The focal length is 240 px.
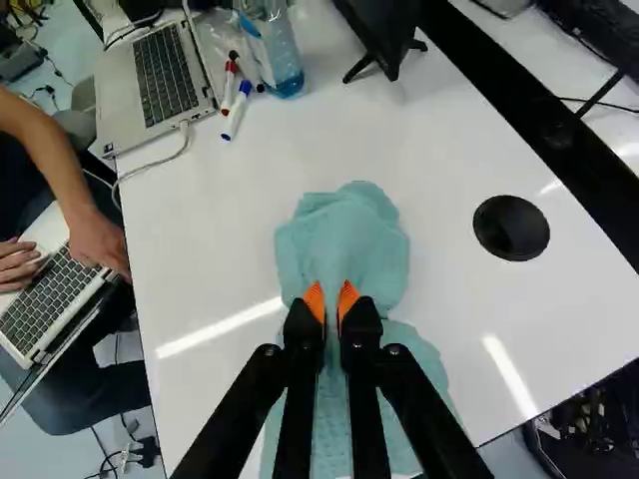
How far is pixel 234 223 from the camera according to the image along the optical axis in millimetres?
346

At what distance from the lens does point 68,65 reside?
72.79 inches

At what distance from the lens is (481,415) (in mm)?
245

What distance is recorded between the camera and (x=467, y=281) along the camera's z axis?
0.939 ft

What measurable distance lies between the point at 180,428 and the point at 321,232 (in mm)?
290

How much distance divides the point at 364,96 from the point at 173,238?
37.6cm

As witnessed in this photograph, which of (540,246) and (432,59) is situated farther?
(432,59)

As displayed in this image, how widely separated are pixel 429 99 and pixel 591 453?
113.6 centimetres

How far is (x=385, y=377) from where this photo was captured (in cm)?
11.5

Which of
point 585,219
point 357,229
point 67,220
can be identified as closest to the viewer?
point 357,229

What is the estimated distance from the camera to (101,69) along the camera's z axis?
1.574ft

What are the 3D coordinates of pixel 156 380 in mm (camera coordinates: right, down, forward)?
(-214, 163, 291)

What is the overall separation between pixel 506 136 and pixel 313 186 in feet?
0.944

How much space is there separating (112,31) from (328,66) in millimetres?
547

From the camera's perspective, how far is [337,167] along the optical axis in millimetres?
356

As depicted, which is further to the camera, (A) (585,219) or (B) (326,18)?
(B) (326,18)

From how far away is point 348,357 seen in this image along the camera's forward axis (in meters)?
0.120

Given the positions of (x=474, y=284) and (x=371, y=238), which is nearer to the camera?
(x=371, y=238)

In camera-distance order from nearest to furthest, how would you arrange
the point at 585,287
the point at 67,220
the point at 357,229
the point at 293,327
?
1. the point at 293,327
2. the point at 357,229
3. the point at 585,287
4. the point at 67,220

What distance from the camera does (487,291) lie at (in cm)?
28.0

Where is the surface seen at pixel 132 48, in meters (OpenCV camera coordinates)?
(-0.420, -0.430, 0.489)

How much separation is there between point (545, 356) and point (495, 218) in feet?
0.546

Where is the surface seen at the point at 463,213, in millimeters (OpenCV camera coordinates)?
(177, -48, 313)
